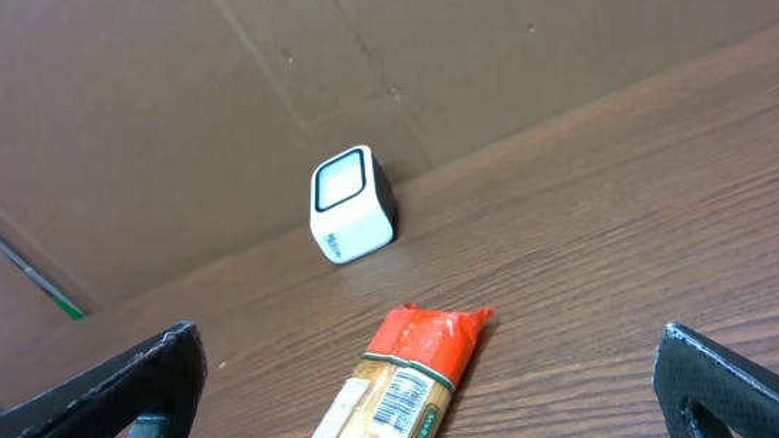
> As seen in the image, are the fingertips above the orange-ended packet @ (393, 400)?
yes
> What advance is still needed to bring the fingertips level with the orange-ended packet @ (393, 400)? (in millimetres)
~137 millimetres
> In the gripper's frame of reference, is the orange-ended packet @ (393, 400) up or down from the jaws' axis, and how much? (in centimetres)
17.9 centimetres down
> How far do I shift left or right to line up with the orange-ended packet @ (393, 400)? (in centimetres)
2.3 centimetres left
